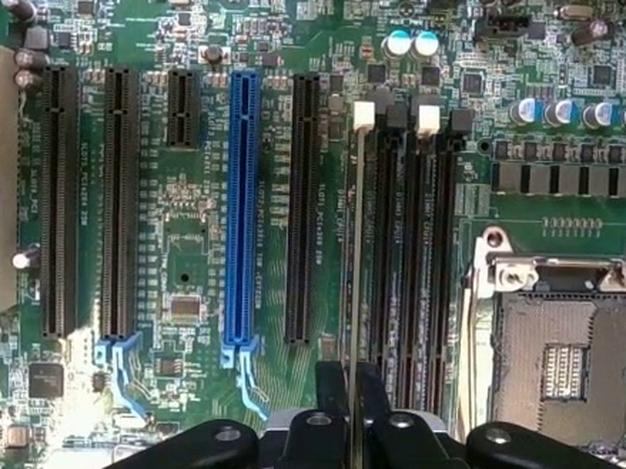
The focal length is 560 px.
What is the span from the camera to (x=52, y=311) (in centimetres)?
18.6

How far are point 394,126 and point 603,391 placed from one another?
124 mm

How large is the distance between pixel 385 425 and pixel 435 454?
16 millimetres

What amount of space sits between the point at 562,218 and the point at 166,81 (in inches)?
5.76

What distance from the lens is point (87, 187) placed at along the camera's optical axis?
7.51 inches

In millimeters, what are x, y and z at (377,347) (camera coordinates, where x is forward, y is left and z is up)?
(198, -22, -39)

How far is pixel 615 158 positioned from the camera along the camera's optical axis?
19.7 cm

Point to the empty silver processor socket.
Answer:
(571,354)

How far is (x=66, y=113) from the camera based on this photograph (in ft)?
0.594

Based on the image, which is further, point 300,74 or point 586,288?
point 586,288

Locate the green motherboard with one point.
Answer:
[191, 245]

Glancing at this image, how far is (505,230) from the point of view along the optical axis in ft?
0.651

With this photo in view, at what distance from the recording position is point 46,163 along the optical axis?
0.596 feet

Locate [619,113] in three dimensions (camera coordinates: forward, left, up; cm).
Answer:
(19.7, -10.8, 4.3)

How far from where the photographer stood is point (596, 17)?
193 mm

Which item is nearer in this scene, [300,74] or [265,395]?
[300,74]

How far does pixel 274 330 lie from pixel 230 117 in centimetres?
7.5

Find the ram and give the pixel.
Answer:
(354, 315)

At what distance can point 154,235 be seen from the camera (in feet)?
0.635
